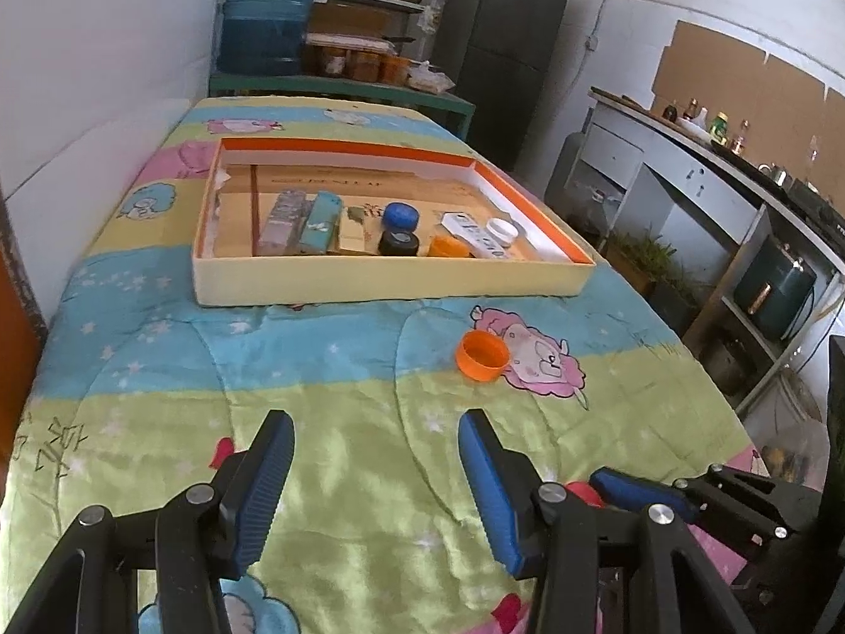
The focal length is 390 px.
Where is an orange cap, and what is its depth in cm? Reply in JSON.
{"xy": [482, 354], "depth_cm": 22.2}
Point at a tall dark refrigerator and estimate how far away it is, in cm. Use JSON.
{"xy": [503, 9], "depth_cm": 151.9}
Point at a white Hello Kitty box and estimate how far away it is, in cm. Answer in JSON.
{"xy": [276, 160], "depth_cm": 37.1}
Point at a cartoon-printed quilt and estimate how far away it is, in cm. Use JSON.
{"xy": [377, 589], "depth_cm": 11.7}
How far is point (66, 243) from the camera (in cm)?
19.7
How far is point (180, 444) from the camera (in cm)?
14.2
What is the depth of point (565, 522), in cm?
6.5
